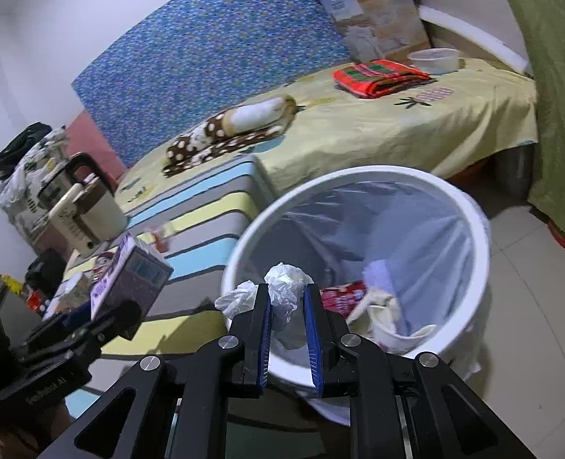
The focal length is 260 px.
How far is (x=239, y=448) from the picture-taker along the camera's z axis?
0.154 m

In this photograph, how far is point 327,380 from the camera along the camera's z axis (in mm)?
64

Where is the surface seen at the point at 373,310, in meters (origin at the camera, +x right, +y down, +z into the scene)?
(0.091, 0.081, 0.236)

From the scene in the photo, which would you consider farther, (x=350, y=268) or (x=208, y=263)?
(x=350, y=268)

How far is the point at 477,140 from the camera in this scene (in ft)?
1.589

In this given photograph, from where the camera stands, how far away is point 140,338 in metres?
0.235

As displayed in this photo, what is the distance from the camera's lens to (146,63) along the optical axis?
3.701 feet

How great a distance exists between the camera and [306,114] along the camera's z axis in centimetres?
78.0

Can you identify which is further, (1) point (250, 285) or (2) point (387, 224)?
(2) point (387, 224)

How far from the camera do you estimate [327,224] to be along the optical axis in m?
0.326

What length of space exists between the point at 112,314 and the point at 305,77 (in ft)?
4.774

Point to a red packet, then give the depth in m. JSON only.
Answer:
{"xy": [342, 294], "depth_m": 0.306}

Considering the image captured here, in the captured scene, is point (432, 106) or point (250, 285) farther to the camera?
point (432, 106)

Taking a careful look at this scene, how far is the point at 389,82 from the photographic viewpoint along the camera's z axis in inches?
25.46

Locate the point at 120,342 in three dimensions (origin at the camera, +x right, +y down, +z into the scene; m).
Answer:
(-0.195, 0.136, 0.241)

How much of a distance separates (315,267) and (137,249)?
0.813 feet

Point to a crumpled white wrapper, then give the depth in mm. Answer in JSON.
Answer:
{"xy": [286, 286], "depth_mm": 125}

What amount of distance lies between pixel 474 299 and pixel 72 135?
1938 mm

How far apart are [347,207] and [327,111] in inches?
21.26
